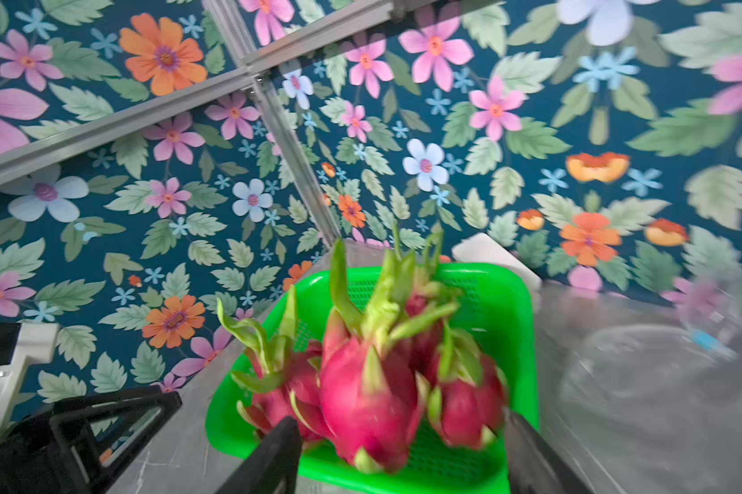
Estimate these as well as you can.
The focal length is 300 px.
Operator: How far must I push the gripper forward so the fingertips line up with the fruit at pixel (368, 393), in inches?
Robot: 4.0 inches along the approach axis.
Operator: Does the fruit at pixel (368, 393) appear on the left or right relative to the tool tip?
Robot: The fruit at pixel (368, 393)? left.
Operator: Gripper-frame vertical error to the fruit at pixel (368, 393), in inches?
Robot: Shift 4.0 inches down.
